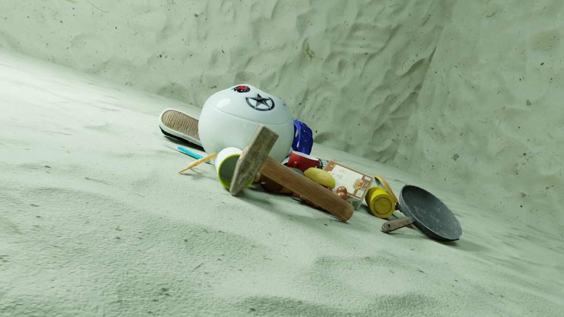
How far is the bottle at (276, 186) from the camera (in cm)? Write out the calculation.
Opposite edges: (254, 182), (303, 173)
Physical size ≈ 12.3 cm
Apparent size = √((303 − 254)² + (182 − 173)²) = 50 px
Focal length ≈ 400 px
Distance = focal length × physical size / apparent size = 400 × 12.3 / 50 = 98.4 cm
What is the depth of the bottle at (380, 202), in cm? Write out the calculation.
Opposite edges: (371, 187), (388, 217)
Physical size ≈ 10.3 cm
Apparent size = √((388 − 371)² + (217 − 187)²) = 34 px
Distance = focal length × physical size / apparent size = 400 × 10.3 / 34 = 121.2 cm
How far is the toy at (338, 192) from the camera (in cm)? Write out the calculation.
Opposite edges: (294, 198), (347, 191)
Physical size ≈ 13.2 cm
Apparent size = √((347 − 294)² + (198 − 191)²) = 53 px
Distance = focal length × physical size / apparent size = 400 × 13.2 / 53 = 99.6 cm
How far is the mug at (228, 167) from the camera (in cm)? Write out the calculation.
Opposite edges: (224, 148), (243, 189)
Physical size ≈ 10.2 cm
Apparent size = √((243 − 224)² + (189 − 148)²) = 45 px
Distance = focal length × physical size / apparent size = 400 × 10.2 / 45 = 90.7 cm
